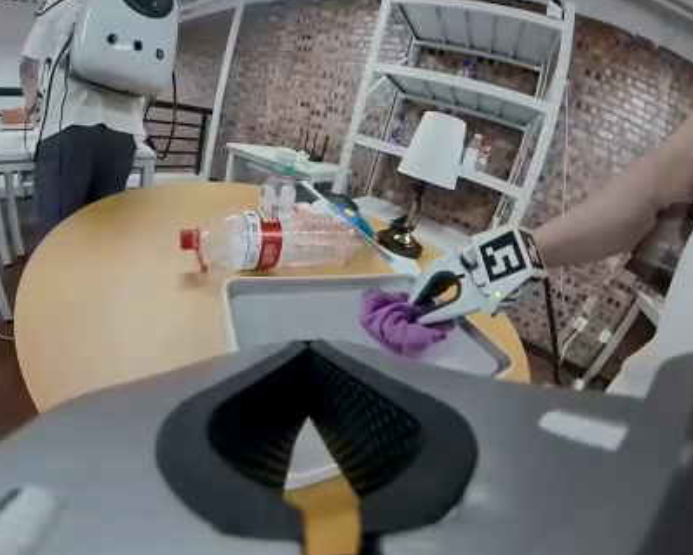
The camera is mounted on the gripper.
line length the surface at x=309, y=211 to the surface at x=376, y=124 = 5.2 feet
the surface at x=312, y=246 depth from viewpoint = 1.6 feet
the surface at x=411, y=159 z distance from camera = 2.0 feet
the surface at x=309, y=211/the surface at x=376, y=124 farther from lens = the surface at x=376, y=124
